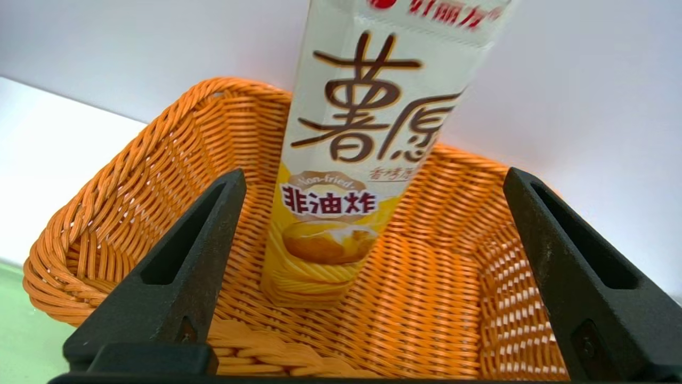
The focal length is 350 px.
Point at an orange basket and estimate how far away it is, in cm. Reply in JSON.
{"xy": [439, 316], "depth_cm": 26.0}
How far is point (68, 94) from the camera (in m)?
0.34
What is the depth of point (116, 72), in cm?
30.5
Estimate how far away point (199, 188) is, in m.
0.26
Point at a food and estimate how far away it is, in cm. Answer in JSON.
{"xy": [394, 51], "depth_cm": 9.8}
